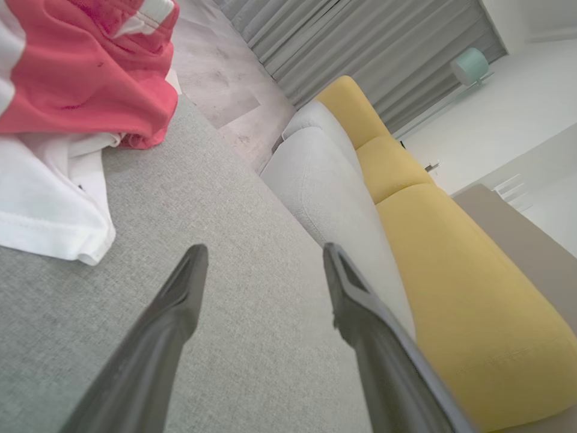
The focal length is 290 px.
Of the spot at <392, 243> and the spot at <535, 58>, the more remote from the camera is the spot at <535, 58>.
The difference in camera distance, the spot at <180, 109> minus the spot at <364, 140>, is -2.46 m.
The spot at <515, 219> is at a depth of 1.48 m.
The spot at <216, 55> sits 2.06 m from the camera.
